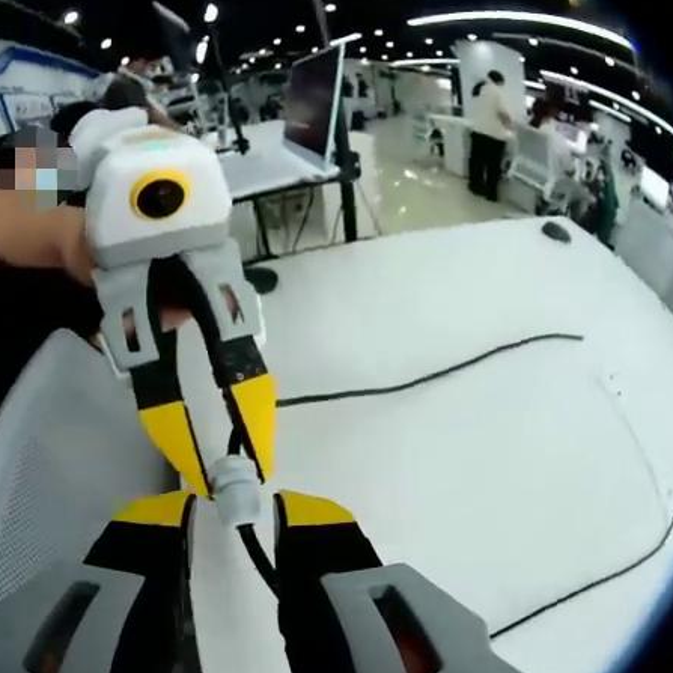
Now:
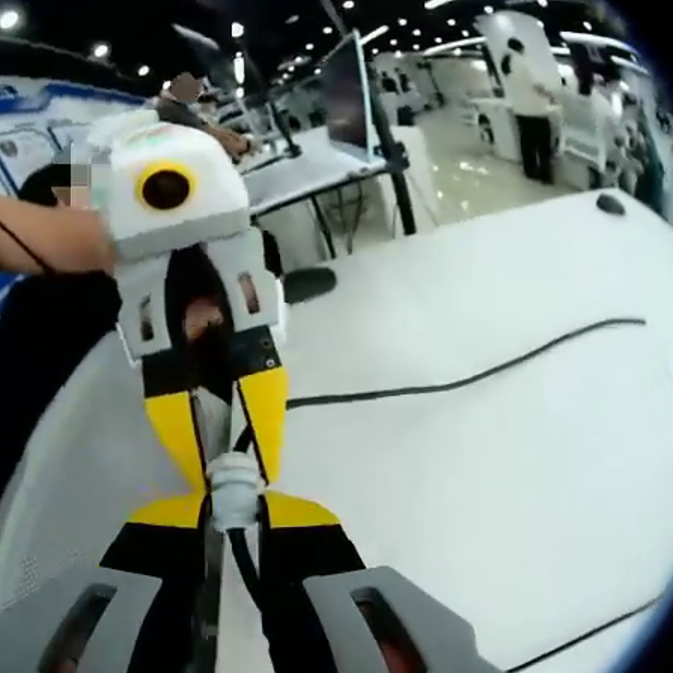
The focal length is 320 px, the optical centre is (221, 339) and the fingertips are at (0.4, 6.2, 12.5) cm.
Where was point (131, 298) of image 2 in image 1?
[114, 308]
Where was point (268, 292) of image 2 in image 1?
[249, 303]
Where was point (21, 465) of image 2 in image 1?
out of view
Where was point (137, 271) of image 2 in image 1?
[118, 279]
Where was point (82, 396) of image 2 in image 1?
[38, 394]
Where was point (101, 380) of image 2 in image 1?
[57, 378]
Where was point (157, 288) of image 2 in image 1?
[139, 297]
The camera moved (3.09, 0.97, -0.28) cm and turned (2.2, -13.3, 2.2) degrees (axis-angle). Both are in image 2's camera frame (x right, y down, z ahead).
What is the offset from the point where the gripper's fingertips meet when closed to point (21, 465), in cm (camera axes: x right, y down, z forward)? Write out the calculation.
Match in image 1: out of view, so can't triangulate
Depth by eye ≈ 21.4 cm
Right of the camera ≈ -16.7 cm
Down from the camera ≈ 10.6 cm
From the fingertips = (right, down, depth) - fingertips = (-16.7, 10.6, 21.4) - (0.4, 6.2, 12.5) = (-17.1, 4.4, 8.9) cm
Between the fingers? no
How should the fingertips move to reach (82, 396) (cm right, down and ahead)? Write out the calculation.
Match in image 1: (38, 394)
Lens distortion: too large to triangulate
Depth by eye ≈ 27.5 cm
Right of the camera ≈ -13.0 cm
Down from the camera ≈ 5.3 cm
From the fingertips = (right, down, depth) - fingertips = (-13.0, 5.3, 27.5) - (0.4, 6.2, 12.5) = (-13.4, -0.9, 15.0) cm
Between the fingers? no
